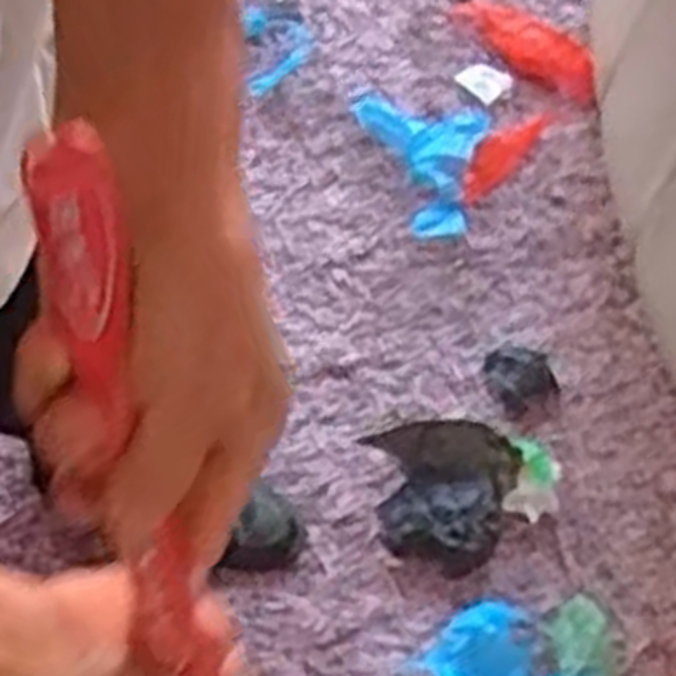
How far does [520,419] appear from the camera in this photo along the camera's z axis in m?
1.338

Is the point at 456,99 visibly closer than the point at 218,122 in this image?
No

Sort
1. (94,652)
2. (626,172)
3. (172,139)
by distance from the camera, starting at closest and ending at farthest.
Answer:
(172,139) → (94,652) → (626,172)

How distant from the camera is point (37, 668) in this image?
1.461 feet

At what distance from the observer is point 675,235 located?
1.335 m

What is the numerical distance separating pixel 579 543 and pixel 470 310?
0.863 ft

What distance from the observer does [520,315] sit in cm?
140.9

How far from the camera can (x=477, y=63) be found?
5.040 ft

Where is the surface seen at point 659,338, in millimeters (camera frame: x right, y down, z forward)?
(323, -1, 1366)

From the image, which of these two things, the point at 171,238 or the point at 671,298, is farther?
the point at 671,298

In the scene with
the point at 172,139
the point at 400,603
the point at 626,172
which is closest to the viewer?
the point at 172,139

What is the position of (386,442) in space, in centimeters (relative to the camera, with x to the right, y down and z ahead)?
(4.7, 10.1, 130.2)

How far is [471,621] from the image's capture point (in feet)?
4.066

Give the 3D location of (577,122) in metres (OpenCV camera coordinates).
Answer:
(0.269, -0.242, 1.508)

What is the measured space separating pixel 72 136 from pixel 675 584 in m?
1.072

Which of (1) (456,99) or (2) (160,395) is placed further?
(1) (456,99)

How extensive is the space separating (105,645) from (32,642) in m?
0.028

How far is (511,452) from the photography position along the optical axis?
1.303 meters

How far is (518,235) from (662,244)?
157mm

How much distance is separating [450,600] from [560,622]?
100mm

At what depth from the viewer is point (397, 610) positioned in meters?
1.241

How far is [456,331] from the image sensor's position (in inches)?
54.57

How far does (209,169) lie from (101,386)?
0.069 meters
